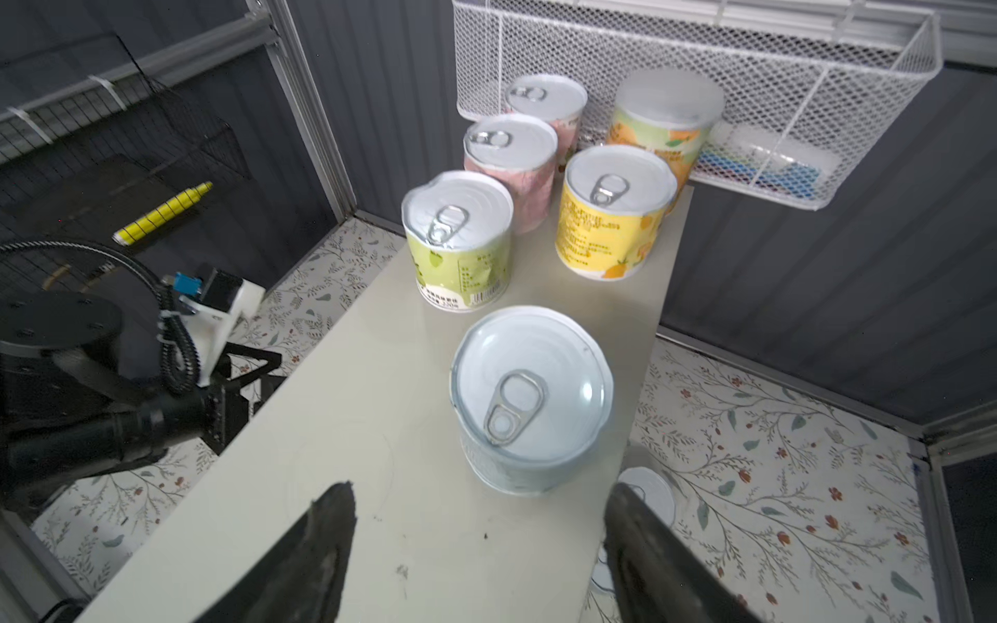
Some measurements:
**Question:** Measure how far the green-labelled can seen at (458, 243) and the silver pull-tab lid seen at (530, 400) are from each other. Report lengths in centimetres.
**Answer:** Around 10.4 centimetres.

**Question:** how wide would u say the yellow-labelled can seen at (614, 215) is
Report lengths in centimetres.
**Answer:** Around 7.0 centimetres.

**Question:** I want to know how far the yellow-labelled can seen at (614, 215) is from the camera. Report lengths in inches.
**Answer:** Around 8.9 inches.

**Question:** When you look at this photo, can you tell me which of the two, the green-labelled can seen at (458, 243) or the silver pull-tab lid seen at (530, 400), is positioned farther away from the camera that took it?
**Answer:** The green-labelled can.

